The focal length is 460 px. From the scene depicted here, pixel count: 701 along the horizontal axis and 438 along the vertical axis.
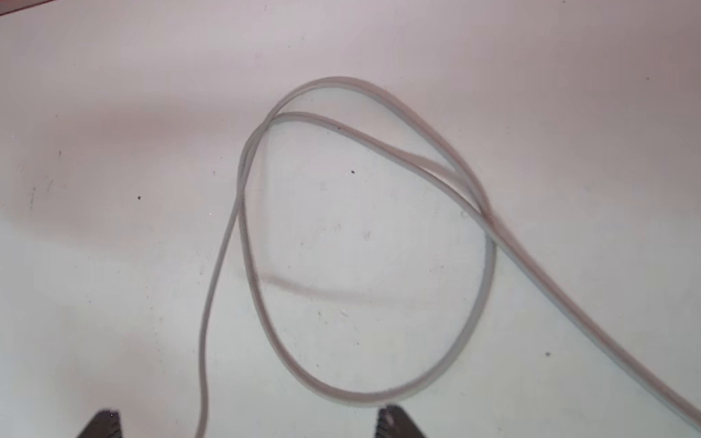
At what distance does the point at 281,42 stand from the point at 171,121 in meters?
0.105

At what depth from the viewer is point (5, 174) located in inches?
16.32

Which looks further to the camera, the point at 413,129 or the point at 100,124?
the point at 100,124

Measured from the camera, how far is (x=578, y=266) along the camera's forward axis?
22.0 centimetres

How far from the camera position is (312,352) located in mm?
258

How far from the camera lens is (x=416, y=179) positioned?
9.87 inches

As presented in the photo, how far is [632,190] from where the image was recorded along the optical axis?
0.217 metres

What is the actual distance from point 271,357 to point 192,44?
0.227 metres

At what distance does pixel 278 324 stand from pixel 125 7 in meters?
0.312

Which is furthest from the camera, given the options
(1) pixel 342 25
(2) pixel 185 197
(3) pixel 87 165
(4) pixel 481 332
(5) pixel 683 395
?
(3) pixel 87 165

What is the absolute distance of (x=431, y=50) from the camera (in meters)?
0.258

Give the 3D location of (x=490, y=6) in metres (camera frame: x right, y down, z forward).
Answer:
(0.069, -0.104, 0.250)

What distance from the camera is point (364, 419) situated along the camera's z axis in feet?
0.796

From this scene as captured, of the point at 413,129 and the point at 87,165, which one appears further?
the point at 87,165

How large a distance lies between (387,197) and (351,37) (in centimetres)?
9.8

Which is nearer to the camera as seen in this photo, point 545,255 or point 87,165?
point 545,255

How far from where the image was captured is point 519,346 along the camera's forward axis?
0.223 m

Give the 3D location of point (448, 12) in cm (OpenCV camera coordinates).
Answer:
(5.1, -10.6, 25.9)

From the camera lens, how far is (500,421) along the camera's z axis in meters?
0.222

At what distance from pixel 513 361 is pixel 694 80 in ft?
0.423

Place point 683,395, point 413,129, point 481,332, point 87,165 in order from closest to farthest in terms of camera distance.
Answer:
point 683,395
point 481,332
point 413,129
point 87,165

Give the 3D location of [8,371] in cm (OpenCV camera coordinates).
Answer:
(-29.8, 12.7, 36.0)

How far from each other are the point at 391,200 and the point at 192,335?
5.94 inches
